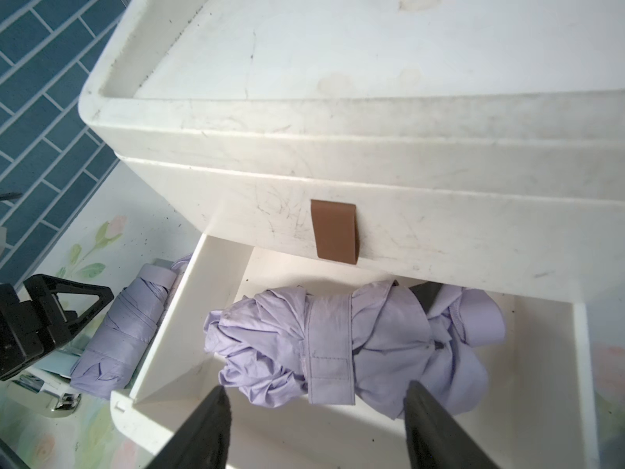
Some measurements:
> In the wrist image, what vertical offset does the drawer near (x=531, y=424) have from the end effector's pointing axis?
In the end effector frame, the vertical misalignment between the approach axis and the drawer near (x=531, y=424) is 7.2 cm down.
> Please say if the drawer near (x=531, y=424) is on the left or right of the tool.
Relative to the gripper, the drawer near (x=531, y=424) is on the right.
